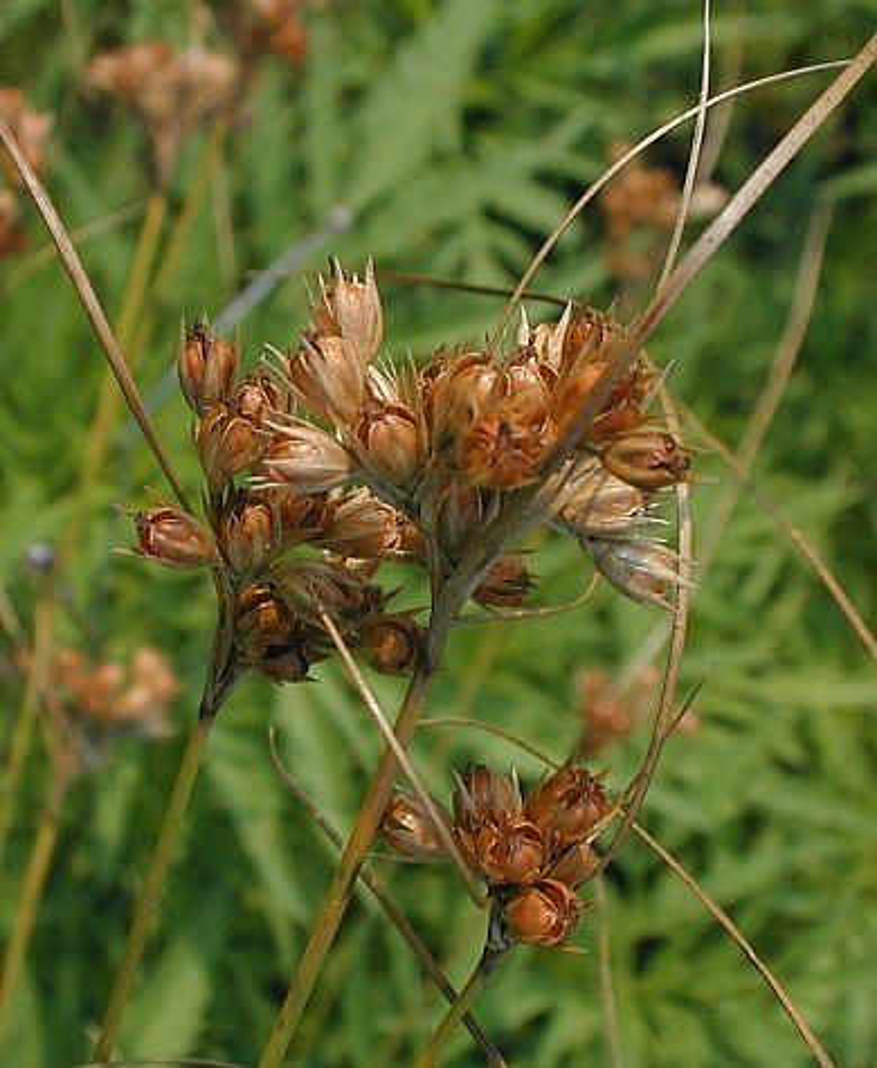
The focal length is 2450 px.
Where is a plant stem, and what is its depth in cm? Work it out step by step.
Pixel: (154, 882)
Edge pixels: (100, 1057), (208, 716)
Size in the image = sqrt((208 - 100)^2 + (1057 - 716)^2) = 358 px
Actual size ≈ 1.4 cm
Depth = focal length * actual size / size in the image = 2450 * 1.4 / 358 = 9.6 cm
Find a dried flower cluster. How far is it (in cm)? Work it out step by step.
Pixel: (401, 475)
Edge pixels: (136, 516), (675, 444)
Size in the image = sqrt((675 - 136)^2 + (516 - 444)^2) = 544 px
Actual size ≈ 2.1 cm
Depth = focal length * actual size / size in the image = 2450 * 2.1 / 544 = 9.5 cm
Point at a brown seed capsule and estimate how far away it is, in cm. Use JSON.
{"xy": [637, 567], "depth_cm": 9.4}
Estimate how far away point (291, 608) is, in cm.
9.4
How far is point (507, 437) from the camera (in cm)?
8.6
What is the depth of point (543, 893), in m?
0.093
